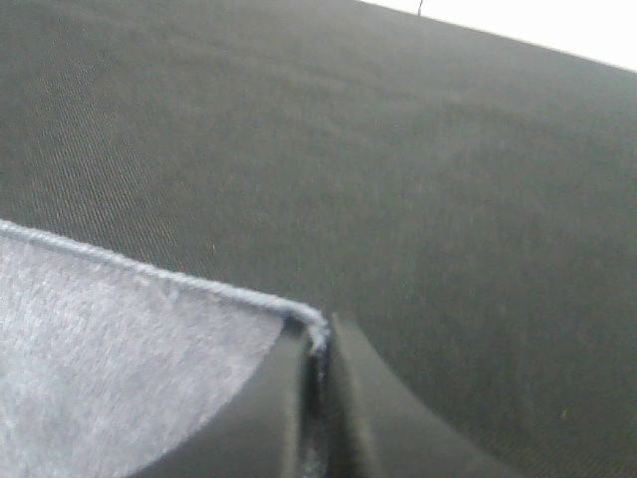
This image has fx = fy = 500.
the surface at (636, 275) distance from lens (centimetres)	29
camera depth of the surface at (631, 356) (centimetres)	25
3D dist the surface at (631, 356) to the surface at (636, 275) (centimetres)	7
